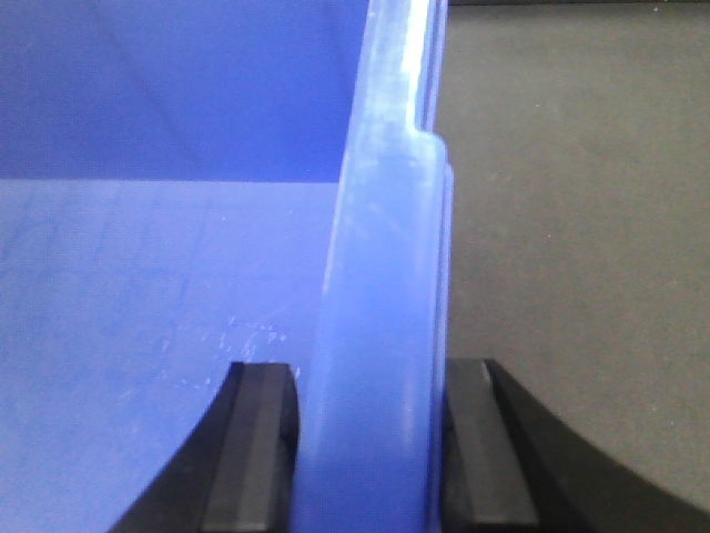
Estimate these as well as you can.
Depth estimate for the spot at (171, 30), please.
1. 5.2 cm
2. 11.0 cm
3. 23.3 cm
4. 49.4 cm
3.
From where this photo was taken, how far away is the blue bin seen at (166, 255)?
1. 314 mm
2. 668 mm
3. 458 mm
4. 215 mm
1.
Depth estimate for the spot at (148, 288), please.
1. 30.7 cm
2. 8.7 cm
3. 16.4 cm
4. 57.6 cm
1.
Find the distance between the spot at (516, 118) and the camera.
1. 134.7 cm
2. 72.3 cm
2.
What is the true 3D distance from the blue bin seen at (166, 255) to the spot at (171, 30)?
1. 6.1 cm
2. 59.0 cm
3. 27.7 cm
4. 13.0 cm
4.
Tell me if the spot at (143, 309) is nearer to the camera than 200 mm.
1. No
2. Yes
1.
